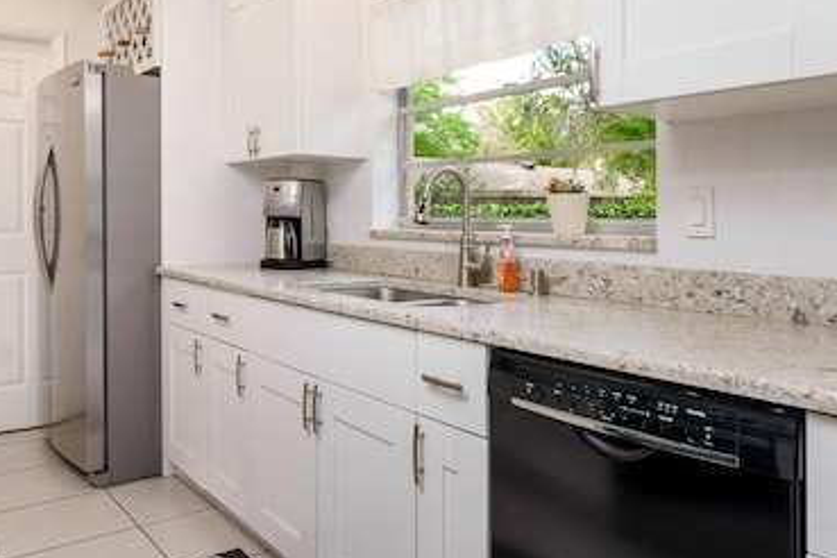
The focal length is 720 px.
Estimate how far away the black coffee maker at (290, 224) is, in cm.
308.8
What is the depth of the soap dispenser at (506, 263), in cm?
222.7
